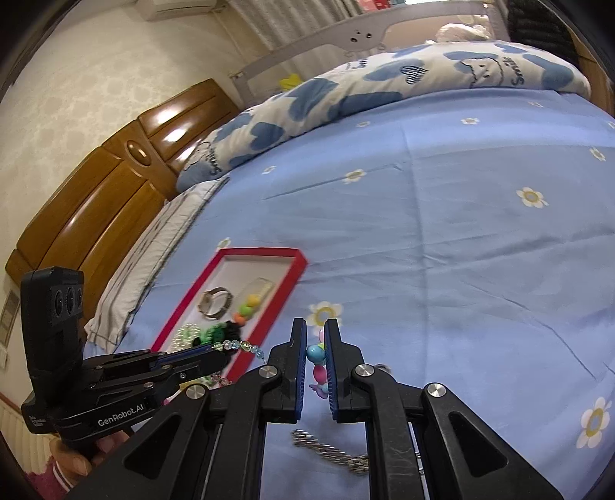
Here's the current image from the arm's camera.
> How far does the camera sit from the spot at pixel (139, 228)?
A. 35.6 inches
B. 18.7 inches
A
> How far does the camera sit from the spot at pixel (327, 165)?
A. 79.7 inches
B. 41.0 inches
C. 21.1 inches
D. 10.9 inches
C
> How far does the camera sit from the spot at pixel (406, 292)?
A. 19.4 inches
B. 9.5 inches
B
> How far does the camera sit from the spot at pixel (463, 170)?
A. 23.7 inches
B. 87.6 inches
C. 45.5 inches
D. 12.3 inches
D
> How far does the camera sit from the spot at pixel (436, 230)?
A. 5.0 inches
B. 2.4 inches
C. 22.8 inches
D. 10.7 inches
D
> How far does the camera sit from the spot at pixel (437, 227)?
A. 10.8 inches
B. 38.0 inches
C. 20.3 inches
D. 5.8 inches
A
